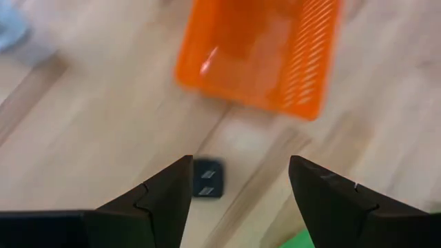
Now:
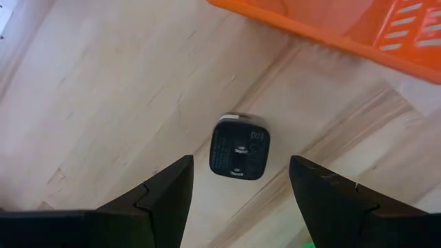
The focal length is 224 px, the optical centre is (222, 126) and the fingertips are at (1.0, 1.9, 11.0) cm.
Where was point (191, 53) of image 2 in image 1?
[162, 117]
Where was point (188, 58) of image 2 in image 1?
[159, 121]
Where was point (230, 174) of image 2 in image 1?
[201, 195]
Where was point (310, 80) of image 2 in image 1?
[244, 131]
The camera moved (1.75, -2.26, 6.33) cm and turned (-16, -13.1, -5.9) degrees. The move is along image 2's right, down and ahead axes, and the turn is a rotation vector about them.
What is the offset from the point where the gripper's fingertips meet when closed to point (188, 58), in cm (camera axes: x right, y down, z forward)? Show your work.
Match in image 1: (159, 121)
Lens distortion: small
Corrected for the turn = (159, 121) rotated by (16, 13.1, 5.9) degrees = (214, 54)
Disparity in x = 214 - 188 = 26 px
Pixels from centre = 214 - 222 = -8 px
Depth = (focal length * move right - pixels from centre * move ahead) / disparity = (224 * 1.75 - (-8) * 6.33) / 26 = (392 - (-50.64)) / 26 = 442.64 / 26 = 17.0 cm
Right of the camera = (x - centre x) * depth / focal length = (188 - 222) * 17.0 / 224 = -2.6 cm
Down from the camera = (y - centre y) * depth / focal length = (58 - 126) * 17.0 / 224 = -5.2 cm
From the fingertips = (right, down, depth) - fingertips = (-2.6, -5.2, 17.0) - (1.0, 1.9, 11.0) = (-3.6, -7.1, 6.0) cm
Between the fingers? no
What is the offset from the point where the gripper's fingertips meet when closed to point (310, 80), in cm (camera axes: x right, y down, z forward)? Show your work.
Match in image 1: (244, 131)
Lens distortion: small
Corrected for the turn = (244, 131) rotated by (16, 13.1, 5.9) degrees = (302, 71)
Disparity in y = 71 - 80 = -9 px, too small to triangulate
Estimated depth ≈ 16.4 cm
Right of the camera = (x - centre x) * depth / focal length = (310 - 222) * 16.4 / 224 = 6.4 cm
Down from the camera = (y - centre y) * depth / focal length = (80 - 126) * 16.4 / 224 = -3.4 cm
From the fingertips = (right, down, depth) - fingertips = (6.4, -3.4, 16.4) - (1.0, 1.9, 11.0) = (5.4, -5.3, 5.4) cm
Between the fingers? no
